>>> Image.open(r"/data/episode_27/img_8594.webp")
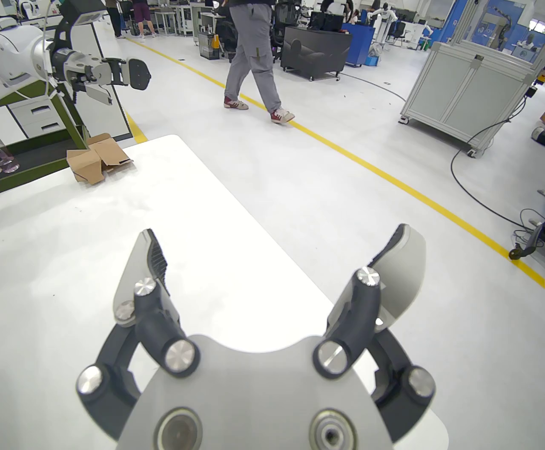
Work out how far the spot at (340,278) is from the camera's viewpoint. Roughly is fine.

1.1 metres

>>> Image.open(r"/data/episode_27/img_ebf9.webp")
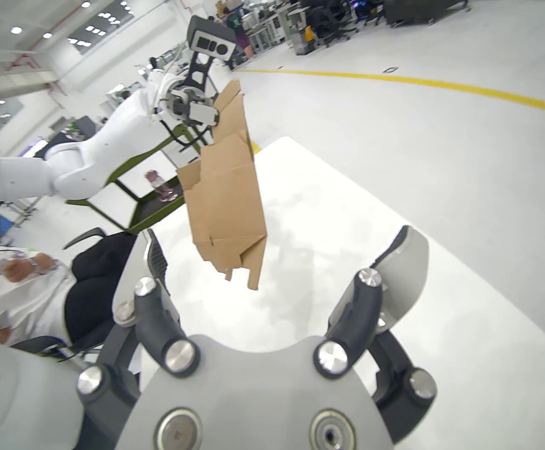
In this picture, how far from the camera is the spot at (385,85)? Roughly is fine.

1.8 metres

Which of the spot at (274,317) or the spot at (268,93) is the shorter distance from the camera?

the spot at (274,317)

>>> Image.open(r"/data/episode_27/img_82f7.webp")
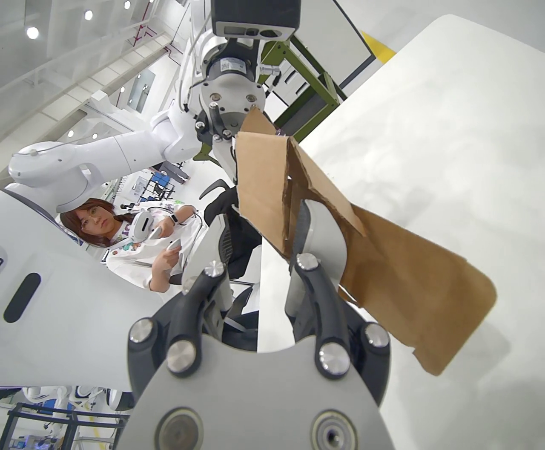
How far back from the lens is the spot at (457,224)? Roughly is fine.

0.2 metres

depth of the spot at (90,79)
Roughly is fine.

4.6 metres

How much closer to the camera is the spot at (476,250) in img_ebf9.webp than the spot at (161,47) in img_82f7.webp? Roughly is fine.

4.4 metres

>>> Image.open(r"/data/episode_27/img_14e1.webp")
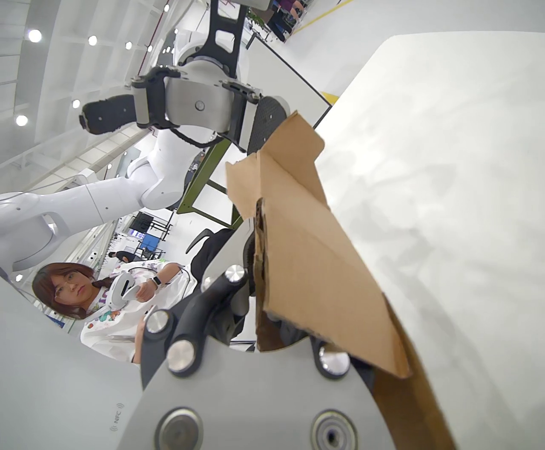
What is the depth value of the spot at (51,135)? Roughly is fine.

4.2 metres

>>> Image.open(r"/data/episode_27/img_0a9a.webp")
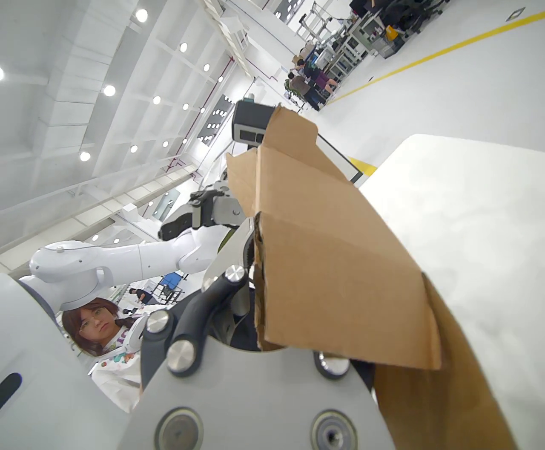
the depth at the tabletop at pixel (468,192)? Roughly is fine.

0.3 metres

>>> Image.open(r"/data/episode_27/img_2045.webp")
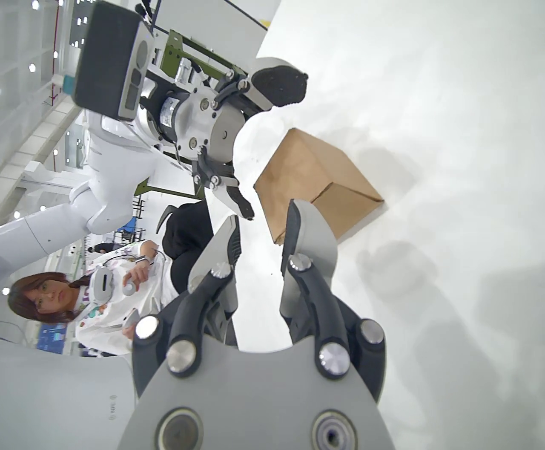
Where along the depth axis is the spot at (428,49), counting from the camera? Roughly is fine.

0.2 metres

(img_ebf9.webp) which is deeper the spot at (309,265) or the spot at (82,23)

the spot at (82,23)

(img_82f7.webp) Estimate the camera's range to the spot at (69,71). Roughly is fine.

4.2 metres

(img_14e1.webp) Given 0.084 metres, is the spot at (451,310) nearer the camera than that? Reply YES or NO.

NO

